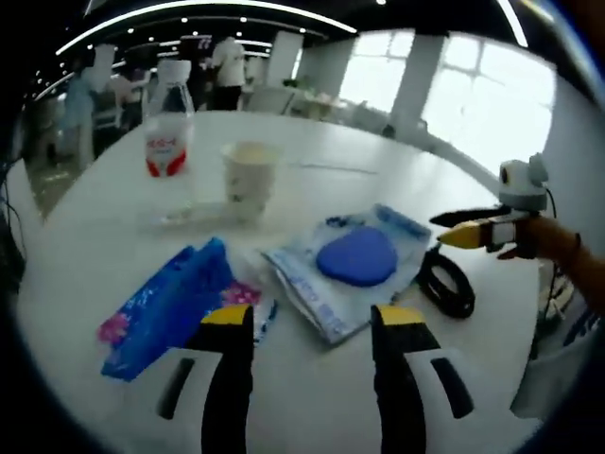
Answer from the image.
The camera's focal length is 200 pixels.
Query: please estimate depth for the red-labelled bottle @ (168, 132)
[metres]
Result: 0.131
Query: please estimate depth for the paper cup @ (249, 180)
[metres]
Result: 0.186
Query: please estimate depth for the surface at (317, 138)
[metres]
Result: 0.629
